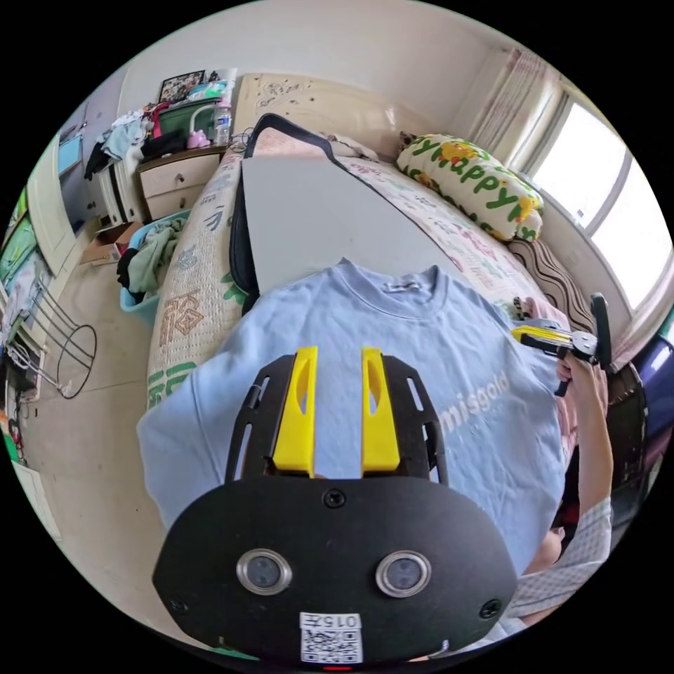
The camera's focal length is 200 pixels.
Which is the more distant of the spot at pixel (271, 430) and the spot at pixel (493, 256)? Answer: The spot at pixel (493, 256).
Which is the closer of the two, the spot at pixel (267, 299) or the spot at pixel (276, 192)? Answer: The spot at pixel (267, 299).
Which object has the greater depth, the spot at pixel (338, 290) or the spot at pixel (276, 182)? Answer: The spot at pixel (276, 182).
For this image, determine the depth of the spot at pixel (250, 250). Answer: 277 mm.
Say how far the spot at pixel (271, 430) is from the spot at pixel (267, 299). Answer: 176 mm.
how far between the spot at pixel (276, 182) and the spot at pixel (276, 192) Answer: 96 mm.
